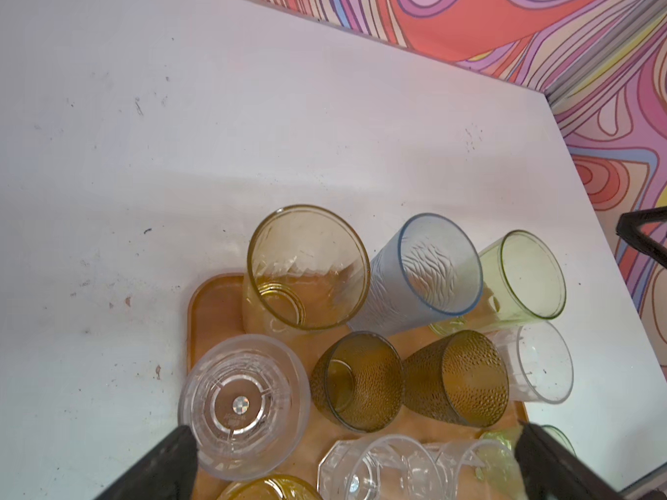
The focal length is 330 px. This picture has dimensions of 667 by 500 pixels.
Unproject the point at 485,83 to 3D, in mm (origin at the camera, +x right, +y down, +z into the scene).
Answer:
(315, -319, 666)

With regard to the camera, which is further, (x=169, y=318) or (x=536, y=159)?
(x=536, y=159)

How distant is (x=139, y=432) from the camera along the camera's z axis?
273 millimetres

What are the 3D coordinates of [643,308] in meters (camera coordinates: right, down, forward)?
(0.624, 0.109, 0.619)

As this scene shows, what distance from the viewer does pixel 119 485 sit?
0.242ft

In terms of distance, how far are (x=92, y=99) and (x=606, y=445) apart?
0.756m

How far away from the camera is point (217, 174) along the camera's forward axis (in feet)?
1.243

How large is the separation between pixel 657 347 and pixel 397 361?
661mm

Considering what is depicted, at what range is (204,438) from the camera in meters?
0.248

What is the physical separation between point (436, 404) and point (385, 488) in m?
0.096

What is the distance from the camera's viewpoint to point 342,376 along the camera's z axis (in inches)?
13.28

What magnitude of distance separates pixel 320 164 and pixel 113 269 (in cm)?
25.0

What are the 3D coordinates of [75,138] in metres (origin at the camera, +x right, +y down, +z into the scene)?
(-0.246, -0.100, 0.340)

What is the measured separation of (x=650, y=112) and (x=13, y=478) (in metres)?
1.008

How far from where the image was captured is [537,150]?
650 millimetres

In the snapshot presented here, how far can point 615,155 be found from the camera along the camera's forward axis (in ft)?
2.199

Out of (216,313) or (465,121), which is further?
(465,121)

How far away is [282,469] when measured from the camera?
0.293 meters

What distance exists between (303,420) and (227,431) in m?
0.096

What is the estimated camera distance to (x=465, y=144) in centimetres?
56.7

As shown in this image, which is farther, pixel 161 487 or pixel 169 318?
pixel 169 318

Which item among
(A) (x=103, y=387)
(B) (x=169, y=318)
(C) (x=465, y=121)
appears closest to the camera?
(A) (x=103, y=387)

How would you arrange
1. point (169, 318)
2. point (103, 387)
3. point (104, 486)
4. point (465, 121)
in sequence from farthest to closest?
point (465, 121), point (169, 318), point (103, 387), point (104, 486)
